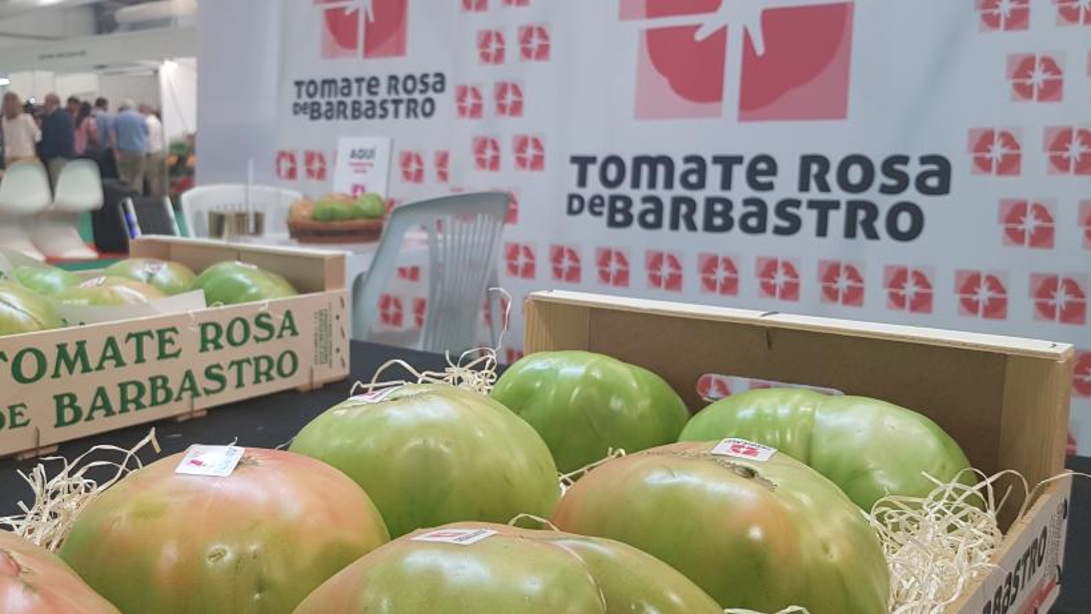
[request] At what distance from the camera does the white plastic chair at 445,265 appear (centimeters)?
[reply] Around 467.2 cm.
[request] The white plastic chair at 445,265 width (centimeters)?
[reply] Around 57.4 cm, I'd say.
